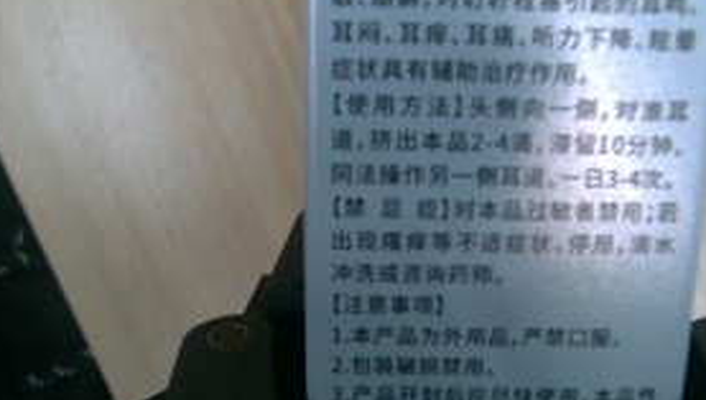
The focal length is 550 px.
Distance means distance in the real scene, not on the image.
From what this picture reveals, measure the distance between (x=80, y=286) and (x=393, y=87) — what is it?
137mm

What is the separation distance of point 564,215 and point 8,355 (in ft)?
0.745

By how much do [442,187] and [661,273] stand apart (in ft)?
0.089

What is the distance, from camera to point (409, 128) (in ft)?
0.197

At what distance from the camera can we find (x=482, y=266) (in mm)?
62

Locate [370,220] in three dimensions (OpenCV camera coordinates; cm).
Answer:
(0.2, 0.2, 6.2)

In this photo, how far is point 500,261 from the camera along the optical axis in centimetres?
6.1

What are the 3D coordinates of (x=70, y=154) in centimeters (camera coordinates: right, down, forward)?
(-7.8, -1.3, 15.9)

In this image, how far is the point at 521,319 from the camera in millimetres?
62

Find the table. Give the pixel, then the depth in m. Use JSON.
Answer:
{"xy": [138, 133], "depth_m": 0.157}

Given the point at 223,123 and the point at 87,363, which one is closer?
the point at 223,123

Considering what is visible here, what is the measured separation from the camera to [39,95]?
0.520 ft

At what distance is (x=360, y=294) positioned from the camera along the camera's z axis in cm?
6.4

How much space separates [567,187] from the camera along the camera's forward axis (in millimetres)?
59

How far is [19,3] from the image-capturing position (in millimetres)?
156

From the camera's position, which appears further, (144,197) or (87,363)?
(87,363)

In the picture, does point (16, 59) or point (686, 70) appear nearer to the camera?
point (686, 70)

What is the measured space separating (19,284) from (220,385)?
0.185 m
